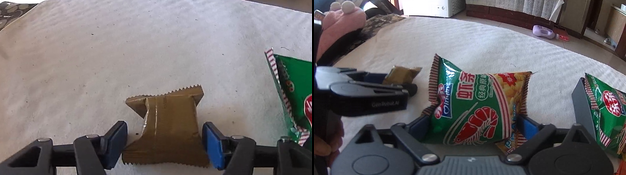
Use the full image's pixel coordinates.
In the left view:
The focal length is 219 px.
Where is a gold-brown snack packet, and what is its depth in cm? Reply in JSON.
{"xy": [166, 129], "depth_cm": 13.9}
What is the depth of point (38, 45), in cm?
26.3
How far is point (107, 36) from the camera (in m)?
0.278
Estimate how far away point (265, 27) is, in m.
0.314
